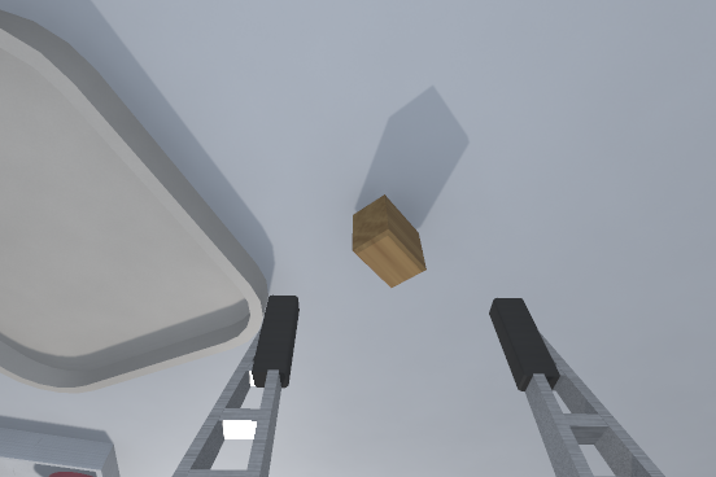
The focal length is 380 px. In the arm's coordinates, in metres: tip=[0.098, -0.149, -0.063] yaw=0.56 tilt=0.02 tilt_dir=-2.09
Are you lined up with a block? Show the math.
Block: pixel (387, 243)
Going straight down, the gripper lands at: (388, 246)
Offset right in the image ≈ -0.001 m
Offset up in the image ≈ 0.003 m
Image right, in the arm's axes = (cos(yaw), sin(yaw)) = (cos(0.56), sin(0.56)) = (0.847, 0.531)
Image up, in the arm's axes = (-sin(yaw), cos(yaw)) = (-0.531, 0.847)
Move = offset right × image right + offset up × image up = -0.001 × (0.847, 0.531) + 0.003 × (-0.531, 0.847) = (-0.002, 0.002) m
New position = tip + move = (0.098, -0.149) + (-0.002, 0.002) = (0.096, -0.147) m
Length of the move = √((-0.002)² + 0.002²) = 0.003 m
Lined up (within 0.02 m)? 0.003 < 0.02, so yes
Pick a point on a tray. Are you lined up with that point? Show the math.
Tray: pixel (65, 219)
Going straight down, the gripper lands at: (388, 246)
Offset right in the image ≈ -0.140 m
Offset up in the image ≈ -0.008 m, after correcting for the viewing angle (in raw pixels, the point is above the landing spot)
Image right, in the arm's axes = (cos(yaw), sin(yaw)) = (cos(0.56), sin(0.56)) = (0.847, 0.531)
Image up, in the arm's axes = (-sin(yaw), cos(yaw)) = (-0.531, 0.847)
Move = offset right × image right + offset up × image up = -0.140 × (0.847, 0.531) + (-0.008) × (-0.531, 0.847) = (-0.114, -0.081) m
New position = tip + move = (0.098, -0.149) + (-0.114, -0.081) = (-0.016, -0.230) m
Length of the move = √((-0.114)² + (-0.081)²) = 0.140 m
Lined up (within 0.02 m)? 0.140 ≥ 0.02, so no
